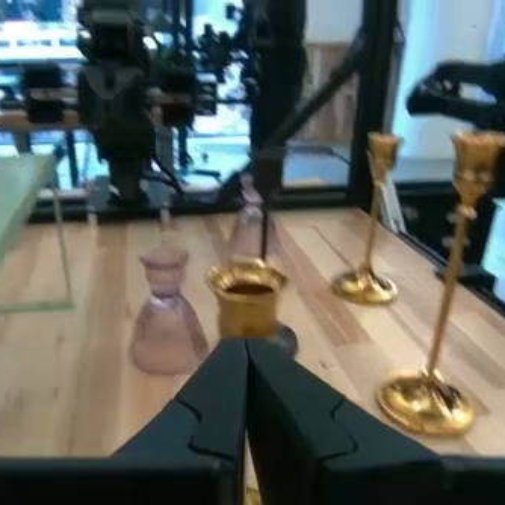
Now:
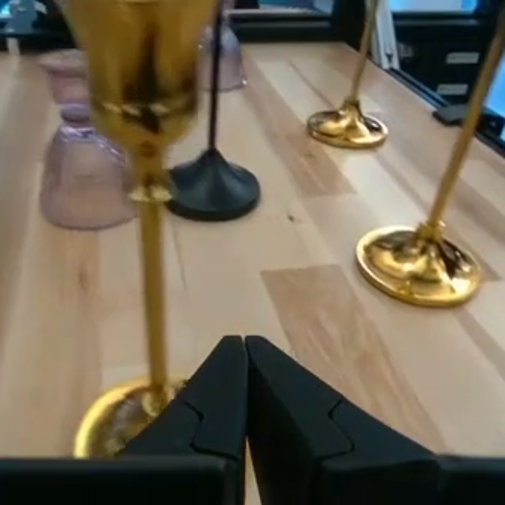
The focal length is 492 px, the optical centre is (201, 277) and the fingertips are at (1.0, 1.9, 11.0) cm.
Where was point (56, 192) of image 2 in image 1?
[142, 344]
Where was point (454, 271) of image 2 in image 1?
[453, 408]
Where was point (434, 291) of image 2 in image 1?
[440, 424]
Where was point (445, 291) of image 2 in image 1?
[448, 424]
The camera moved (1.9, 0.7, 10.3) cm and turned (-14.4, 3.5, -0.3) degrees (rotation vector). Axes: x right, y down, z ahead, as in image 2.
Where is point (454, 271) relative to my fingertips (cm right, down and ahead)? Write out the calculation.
In image 1: (453, 408)
Lens distortion: small
With the camera's turn undone = (453, 408) rotated by (14.4, -3.5, 0.3) degrees = (408, 281)
Disparity in x = 408 - 454 = -46 px
Pixels from centre = 408 - 201 = 207 px
Depth = (focal length * move right - pixels from centre * move ahead) / disparity = (492 * 1.9 - 207 * 10.3) / (-46) = (934.8 - 2132.1) / (-46) = -1197.3 / (-46) = 26.0 cm
Right of the camera ≈ 13.5 cm
Down from the camera ≈ -0.3 cm
From the fingertips = (right, down, depth) - fingertips = (13.5, -0.3, 26.0) - (1.0, 1.9, 11.0) = (12.5, -2.2, 15.0) cm
Between the fingers? no
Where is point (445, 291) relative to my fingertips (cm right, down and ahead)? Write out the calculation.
In image 1: (448, 424)
Lens distortion: small
With the camera's turn undone = (448, 424) rotated by (14.4, -3.5, 0.3) degrees = (402, 295)
Disparity in x = 402 - 445 = -43 px
Pixels from centre = 402 - 201 = 201 px
Depth = (focal length * move right - pixels from centre * move ahead) / disparity = (492 * 1.9 - 201 * 10.3) / (-43) = (934.8 - 2070.3) / (-43) = -1135.5 / (-43) = 26.4 cm
Right of the camera ≈ 13.2 cm
Down from the camera ≈ 0.8 cm
From the fingertips = (right, down, depth) - fingertips = (13.2, 0.8, 26.4) - (1.0, 1.9, 11.0) = (12.2, -1.1, 15.4) cm
Between the fingers? no
